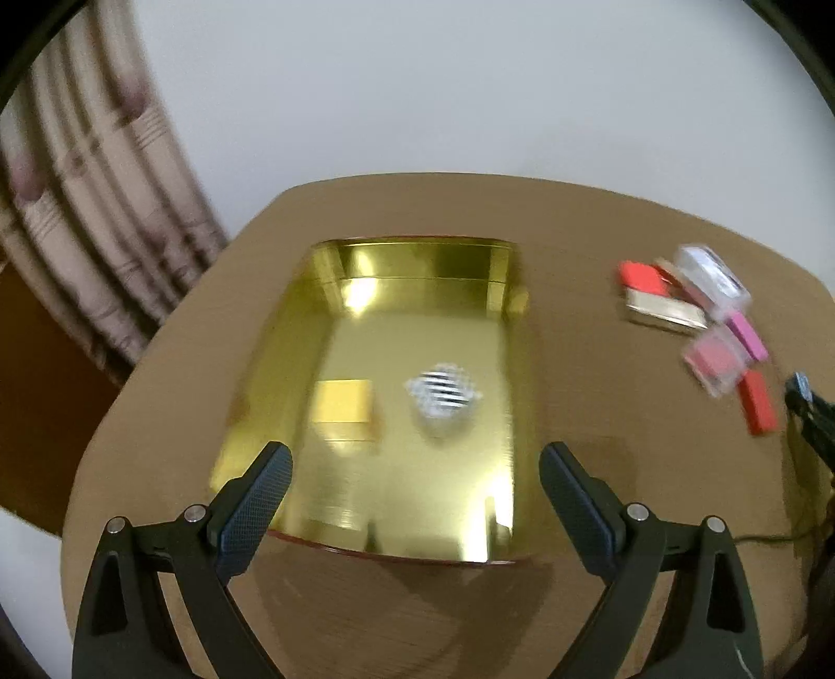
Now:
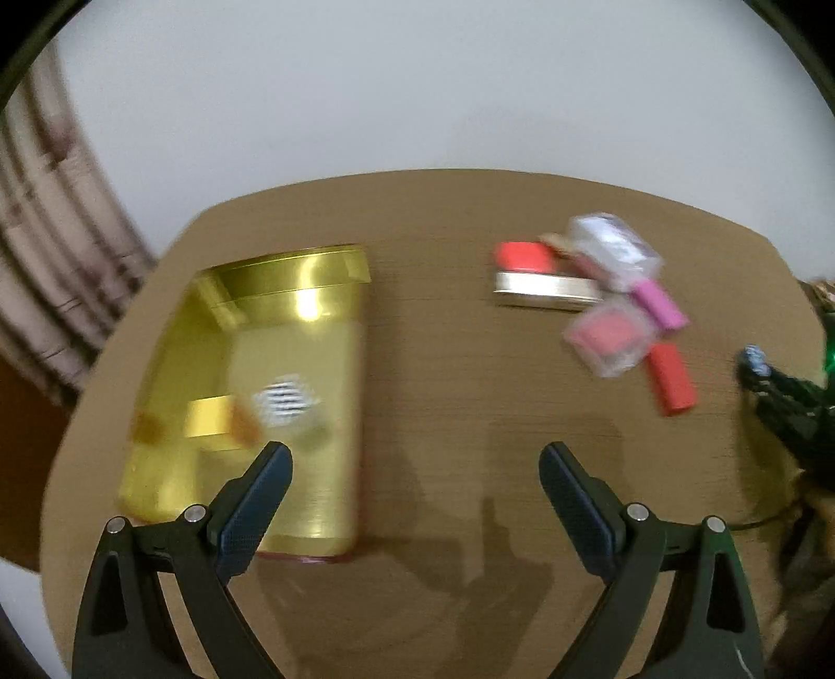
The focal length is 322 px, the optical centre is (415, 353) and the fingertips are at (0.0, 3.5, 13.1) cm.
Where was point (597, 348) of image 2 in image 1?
[707, 370]
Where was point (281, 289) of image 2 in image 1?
[407, 275]
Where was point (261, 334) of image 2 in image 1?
[379, 320]
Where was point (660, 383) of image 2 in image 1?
[749, 407]
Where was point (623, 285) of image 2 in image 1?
[721, 315]
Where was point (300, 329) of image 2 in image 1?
[434, 320]
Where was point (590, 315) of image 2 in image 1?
[700, 340]
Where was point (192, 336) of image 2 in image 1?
[301, 313]
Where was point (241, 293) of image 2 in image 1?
[357, 273]
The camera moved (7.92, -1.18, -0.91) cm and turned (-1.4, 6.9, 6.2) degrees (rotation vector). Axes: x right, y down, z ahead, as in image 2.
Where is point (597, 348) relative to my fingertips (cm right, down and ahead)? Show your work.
In image 1: (707, 370)
Lens distortion: too large to triangulate
Depth by eye ≈ 22.5 cm
Right of the camera ≈ 14.4 cm
Down from the camera ≈ -0.5 cm
Offset = (right, down, depth) - fingertips = (14.4, -0.5, 22.5) - (0.0, 3.5, 13.1) = (14.4, -4.0, 9.4) cm
If I closed now, would that point be between the fingertips? no
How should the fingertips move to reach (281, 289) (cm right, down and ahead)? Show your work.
In image 1: (407, 275)
Lens distortion: too large to triangulate
Depth by eye ≈ 27.7 cm
Right of the camera ≈ -12.5 cm
Down from the camera ≈ -6.0 cm
Offset = (right, down, depth) - fingertips = (-12.5, -6.0, 27.7) - (0.0, 3.5, 13.1) = (-12.5, -9.5, 14.6) cm
If I closed now, would that point be between the fingertips? no
